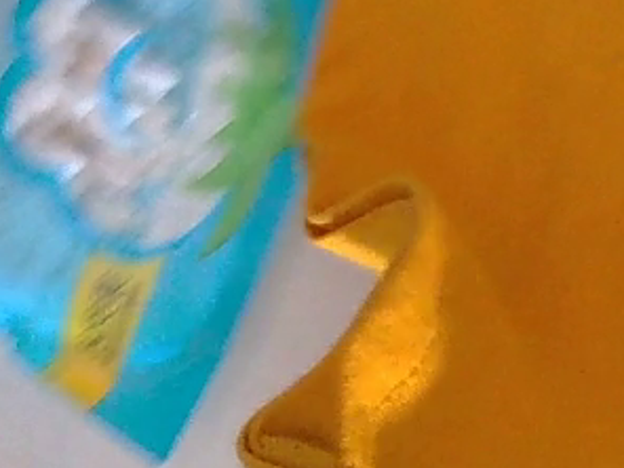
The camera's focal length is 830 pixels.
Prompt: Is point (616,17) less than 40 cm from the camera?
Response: yep

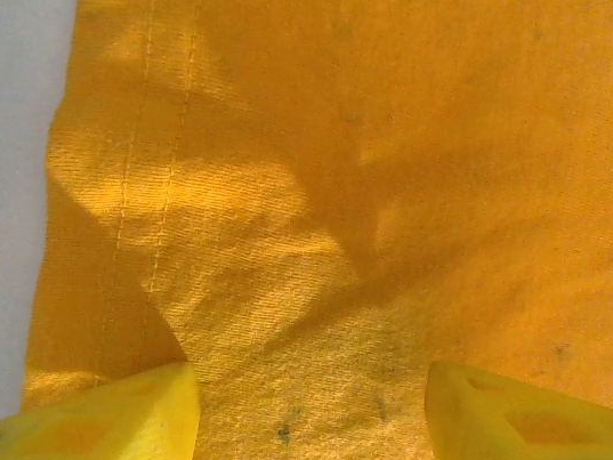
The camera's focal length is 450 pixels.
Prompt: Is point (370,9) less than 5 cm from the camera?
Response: nope

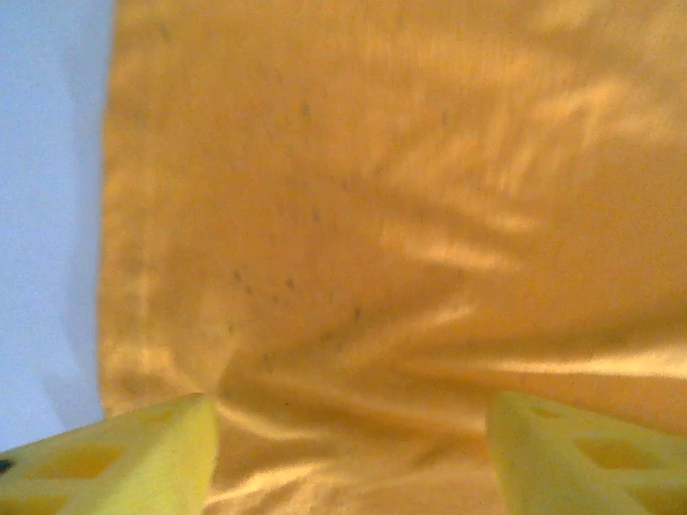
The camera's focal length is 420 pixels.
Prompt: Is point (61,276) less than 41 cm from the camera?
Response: yep

